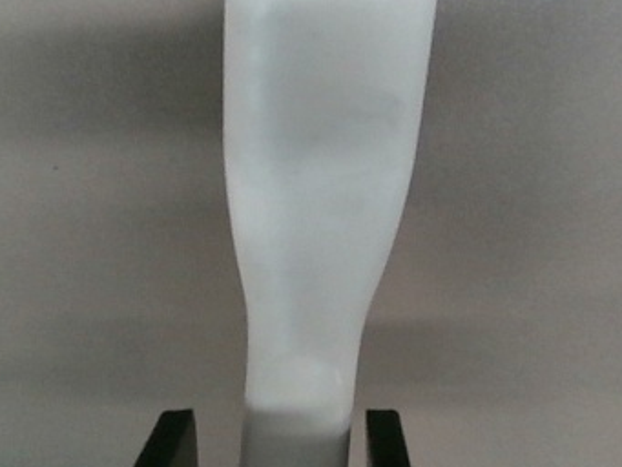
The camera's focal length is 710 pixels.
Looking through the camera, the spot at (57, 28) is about 7.0 inches away.
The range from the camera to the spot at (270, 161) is 5.3 inches.
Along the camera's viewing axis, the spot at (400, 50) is 5.1 inches out.
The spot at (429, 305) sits 7.8 inches from the camera.
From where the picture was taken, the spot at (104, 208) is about 7.7 inches away.
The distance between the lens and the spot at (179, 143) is 7.3 inches.
